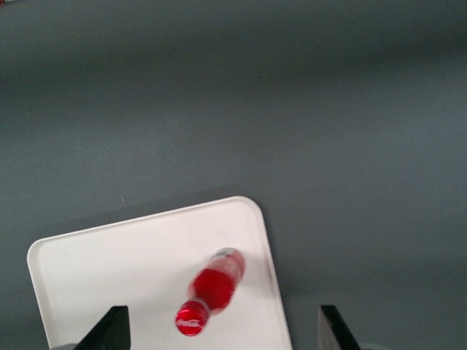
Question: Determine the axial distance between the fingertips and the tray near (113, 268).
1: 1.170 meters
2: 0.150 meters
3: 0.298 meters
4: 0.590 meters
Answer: 3

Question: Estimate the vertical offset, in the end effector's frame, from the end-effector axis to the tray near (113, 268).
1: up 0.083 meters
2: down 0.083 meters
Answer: 2

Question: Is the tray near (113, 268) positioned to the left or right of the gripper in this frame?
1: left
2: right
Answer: 1

